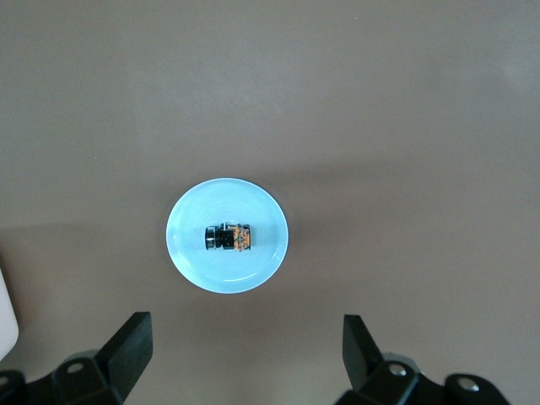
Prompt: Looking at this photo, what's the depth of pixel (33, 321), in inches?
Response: 20.9 in

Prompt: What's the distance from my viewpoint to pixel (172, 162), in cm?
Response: 48.8 cm

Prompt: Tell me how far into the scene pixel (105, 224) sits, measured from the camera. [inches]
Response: 19.8 in

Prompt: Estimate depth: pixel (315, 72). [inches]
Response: 18.6 in

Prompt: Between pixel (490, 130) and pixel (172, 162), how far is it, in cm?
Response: 49.3 cm

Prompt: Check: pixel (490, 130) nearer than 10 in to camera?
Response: No

